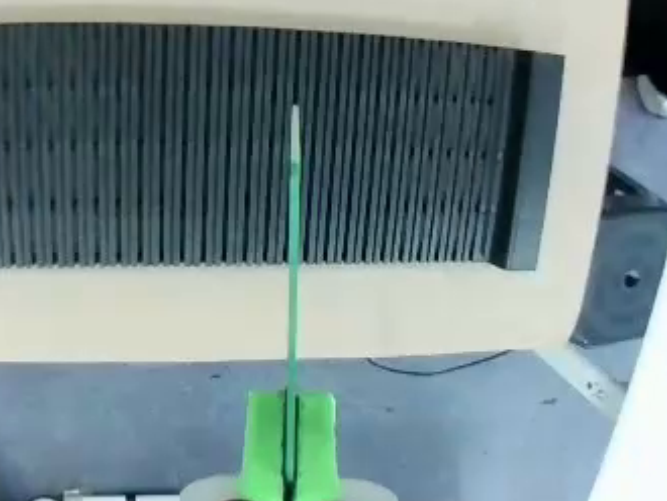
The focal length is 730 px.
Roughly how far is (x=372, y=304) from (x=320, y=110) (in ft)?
0.573

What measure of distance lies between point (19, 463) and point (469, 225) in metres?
1.370

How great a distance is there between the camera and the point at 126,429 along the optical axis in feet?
5.171

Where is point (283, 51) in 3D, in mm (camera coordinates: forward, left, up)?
(501, 34, 142)

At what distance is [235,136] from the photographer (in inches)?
20.06

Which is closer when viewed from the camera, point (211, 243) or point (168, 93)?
point (168, 93)

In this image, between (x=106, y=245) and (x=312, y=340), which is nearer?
(x=106, y=245)

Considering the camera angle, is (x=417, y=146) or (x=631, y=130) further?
(x=631, y=130)

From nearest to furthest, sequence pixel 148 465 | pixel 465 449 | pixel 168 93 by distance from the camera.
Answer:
pixel 168 93 < pixel 148 465 < pixel 465 449

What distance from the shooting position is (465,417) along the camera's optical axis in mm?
1817

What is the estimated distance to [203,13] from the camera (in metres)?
0.496

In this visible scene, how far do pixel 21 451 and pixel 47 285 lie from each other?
1.199 m

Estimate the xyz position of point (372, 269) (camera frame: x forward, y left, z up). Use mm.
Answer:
(594, -33, -16)

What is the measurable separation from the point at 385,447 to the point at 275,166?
1.383 meters

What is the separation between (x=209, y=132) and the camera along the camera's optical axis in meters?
0.504

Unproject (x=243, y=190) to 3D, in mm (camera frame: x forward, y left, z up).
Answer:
(525, 66, 44)

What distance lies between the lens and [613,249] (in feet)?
4.153

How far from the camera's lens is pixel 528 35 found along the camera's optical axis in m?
0.570

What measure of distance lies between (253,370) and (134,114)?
3.889ft

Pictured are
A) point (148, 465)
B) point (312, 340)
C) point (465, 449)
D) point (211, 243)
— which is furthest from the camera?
point (465, 449)

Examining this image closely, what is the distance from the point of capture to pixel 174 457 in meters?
1.633

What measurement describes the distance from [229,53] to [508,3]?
0.235m

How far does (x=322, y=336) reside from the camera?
1.981 ft
